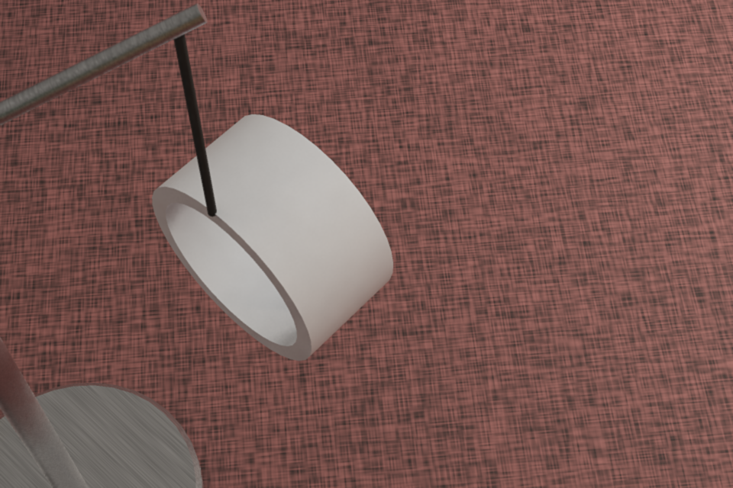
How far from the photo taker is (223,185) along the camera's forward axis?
45.4cm

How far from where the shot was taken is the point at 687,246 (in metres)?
0.741

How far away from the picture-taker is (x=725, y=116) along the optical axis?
0.791 metres

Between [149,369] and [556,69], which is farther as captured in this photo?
[556,69]

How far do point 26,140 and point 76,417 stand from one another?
206mm

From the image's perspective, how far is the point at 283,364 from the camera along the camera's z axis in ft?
2.288

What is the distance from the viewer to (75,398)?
2.198 ft

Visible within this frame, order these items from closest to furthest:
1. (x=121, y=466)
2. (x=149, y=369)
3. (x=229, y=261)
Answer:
(x=229, y=261)
(x=121, y=466)
(x=149, y=369)

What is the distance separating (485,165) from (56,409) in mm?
305

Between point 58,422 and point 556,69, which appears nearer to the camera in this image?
point 58,422

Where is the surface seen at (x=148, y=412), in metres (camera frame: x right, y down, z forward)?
(-0.122, 0.094, 0.667)

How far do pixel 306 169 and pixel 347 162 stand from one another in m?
0.312

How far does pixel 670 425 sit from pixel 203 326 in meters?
0.277

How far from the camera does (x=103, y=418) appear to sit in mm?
664

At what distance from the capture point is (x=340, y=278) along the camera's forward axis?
0.462m

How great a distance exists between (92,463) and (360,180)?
243mm

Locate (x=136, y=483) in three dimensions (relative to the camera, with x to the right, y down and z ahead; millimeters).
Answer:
(-124, 130, 646)

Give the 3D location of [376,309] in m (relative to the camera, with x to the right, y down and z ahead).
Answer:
(0.006, 0.039, 0.716)

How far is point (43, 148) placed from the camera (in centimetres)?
77.1

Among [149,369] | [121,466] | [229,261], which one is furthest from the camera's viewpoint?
[149,369]

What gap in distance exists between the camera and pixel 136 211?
748mm

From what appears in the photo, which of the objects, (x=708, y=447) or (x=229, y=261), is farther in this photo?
(x=708, y=447)

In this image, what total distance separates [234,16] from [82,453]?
12.98 inches
